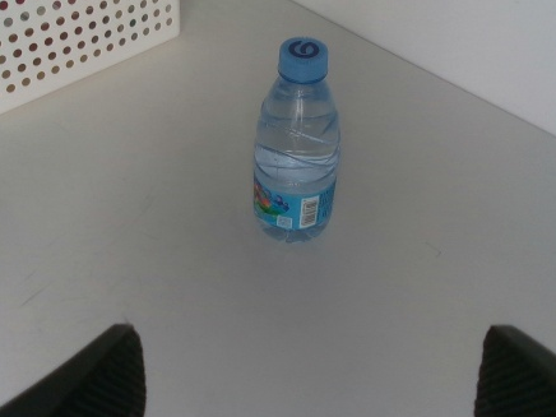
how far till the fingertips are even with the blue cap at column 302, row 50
28.9 centimetres.
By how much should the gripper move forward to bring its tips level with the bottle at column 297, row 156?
28.9 centimetres.
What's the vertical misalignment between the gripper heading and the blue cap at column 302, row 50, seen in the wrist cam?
3.7 centimetres up.
